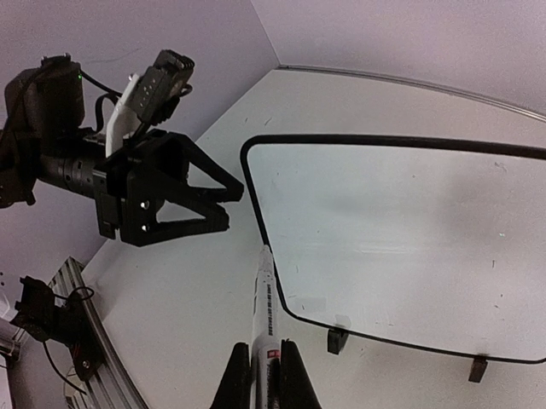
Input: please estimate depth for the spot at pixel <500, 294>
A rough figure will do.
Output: 16 centimetres
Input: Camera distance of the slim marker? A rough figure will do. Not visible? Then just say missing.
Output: 12 centimetres
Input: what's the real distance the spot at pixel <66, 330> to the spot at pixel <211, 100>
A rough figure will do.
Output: 60 centimetres
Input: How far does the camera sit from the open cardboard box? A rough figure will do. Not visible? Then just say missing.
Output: missing
